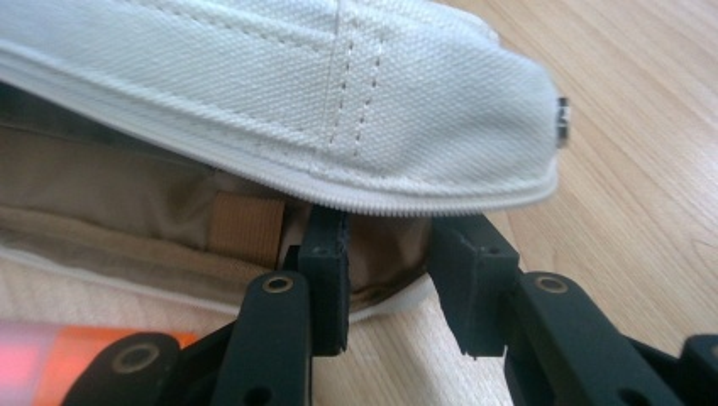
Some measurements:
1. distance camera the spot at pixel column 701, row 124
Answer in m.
About 0.166 metres from the camera.
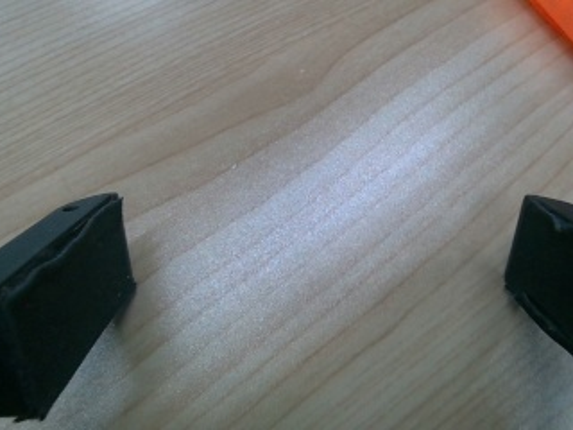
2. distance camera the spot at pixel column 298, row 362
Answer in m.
About 0.090 metres from the camera.
